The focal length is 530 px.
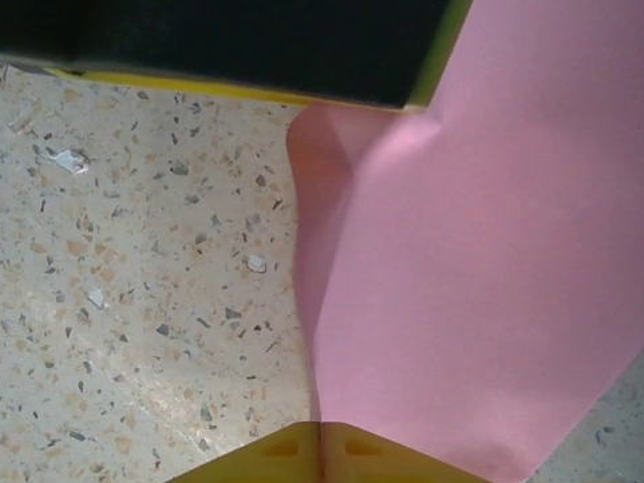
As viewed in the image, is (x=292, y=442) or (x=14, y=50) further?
(x=292, y=442)

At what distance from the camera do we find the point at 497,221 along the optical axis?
11.7 centimetres

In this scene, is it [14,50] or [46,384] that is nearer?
[14,50]

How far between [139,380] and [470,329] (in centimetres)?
8.1

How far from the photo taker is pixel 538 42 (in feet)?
0.37

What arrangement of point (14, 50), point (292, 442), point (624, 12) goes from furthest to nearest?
point (624, 12) → point (292, 442) → point (14, 50)

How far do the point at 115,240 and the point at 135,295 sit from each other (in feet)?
0.05

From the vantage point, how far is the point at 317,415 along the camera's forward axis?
0.12 metres

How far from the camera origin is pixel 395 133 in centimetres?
11.8

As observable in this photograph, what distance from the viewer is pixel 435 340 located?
119 mm

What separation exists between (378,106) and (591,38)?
7.9cm

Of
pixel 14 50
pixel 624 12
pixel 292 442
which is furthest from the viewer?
pixel 624 12

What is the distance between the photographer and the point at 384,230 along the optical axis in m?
0.12

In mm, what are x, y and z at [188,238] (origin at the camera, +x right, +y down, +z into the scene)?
(-33, -1, 128)

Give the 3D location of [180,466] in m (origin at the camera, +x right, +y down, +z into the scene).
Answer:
(-0.035, 0.056, 0.127)

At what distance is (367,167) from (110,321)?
0.242 feet

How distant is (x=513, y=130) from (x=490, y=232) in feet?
0.07

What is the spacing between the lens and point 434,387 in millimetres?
119

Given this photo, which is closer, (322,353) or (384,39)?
(384,39)

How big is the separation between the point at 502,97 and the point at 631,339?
6.2 centimetres

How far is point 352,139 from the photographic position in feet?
0.40

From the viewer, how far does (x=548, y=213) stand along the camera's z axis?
4.60 inches

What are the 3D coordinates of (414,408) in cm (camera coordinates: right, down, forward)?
(2.1, 3.9, 12.1)
